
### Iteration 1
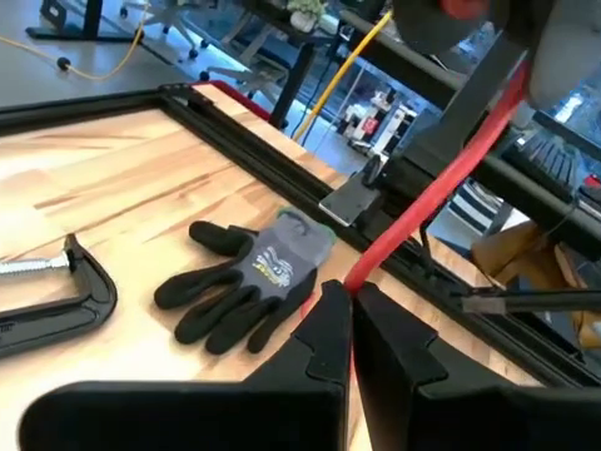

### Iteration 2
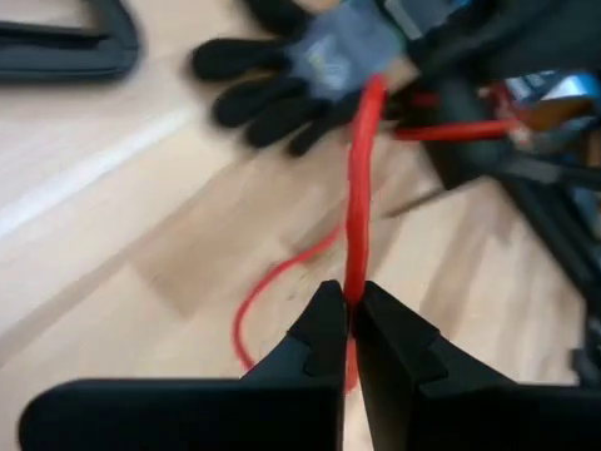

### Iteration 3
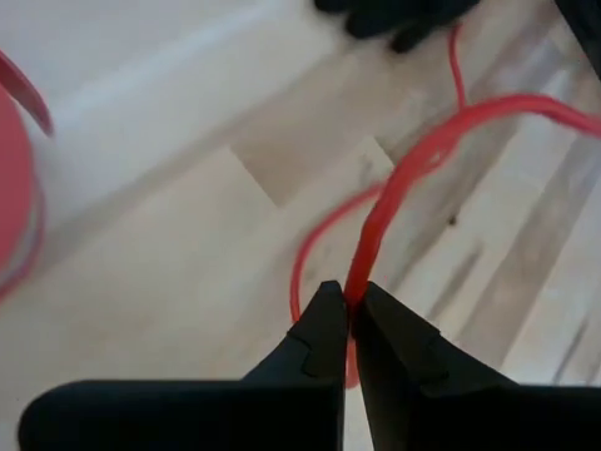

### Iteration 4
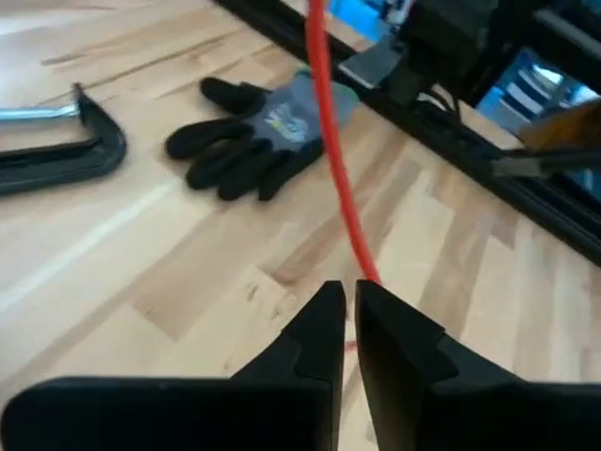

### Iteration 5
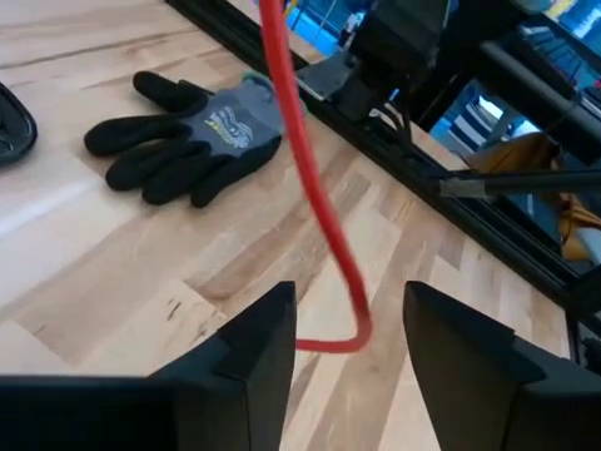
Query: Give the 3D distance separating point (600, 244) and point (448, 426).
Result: About 0.867 meters.
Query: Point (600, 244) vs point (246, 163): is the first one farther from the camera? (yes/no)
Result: yes
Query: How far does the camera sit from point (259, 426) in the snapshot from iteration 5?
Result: 0.067 meters, roughly.
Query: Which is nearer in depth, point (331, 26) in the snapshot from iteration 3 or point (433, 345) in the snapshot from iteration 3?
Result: Closer: point (433, 345) in the snapshot from iteration 3
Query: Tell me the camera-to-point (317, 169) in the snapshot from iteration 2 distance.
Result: Close to 0.312 meters.
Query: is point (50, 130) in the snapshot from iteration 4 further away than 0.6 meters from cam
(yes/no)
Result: no
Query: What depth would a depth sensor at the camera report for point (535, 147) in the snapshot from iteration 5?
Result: The camera is 1.180 meters from point (535, 147) in the snapshot from iteration 5.
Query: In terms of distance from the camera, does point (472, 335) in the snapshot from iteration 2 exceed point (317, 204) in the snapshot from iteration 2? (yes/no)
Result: yes
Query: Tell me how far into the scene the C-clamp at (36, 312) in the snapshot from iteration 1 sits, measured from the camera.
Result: Close to 0.276 meters.
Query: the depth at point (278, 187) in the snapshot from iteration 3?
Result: Roughly 0.211 meters from the viewpoint.
